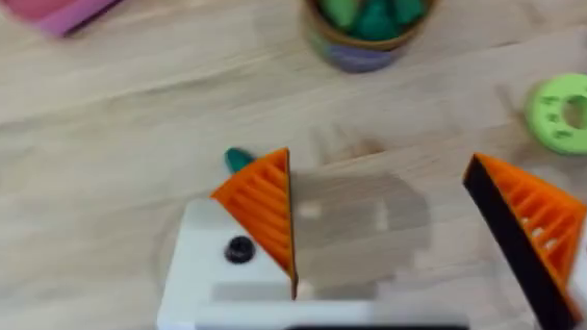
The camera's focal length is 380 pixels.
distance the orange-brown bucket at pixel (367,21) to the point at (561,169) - 28 cm
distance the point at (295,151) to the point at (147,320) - 25 cm
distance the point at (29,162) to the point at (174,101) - 19 cm
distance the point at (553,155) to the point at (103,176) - 53 cm
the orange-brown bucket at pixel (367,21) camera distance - 41 cm
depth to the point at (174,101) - 48 cm
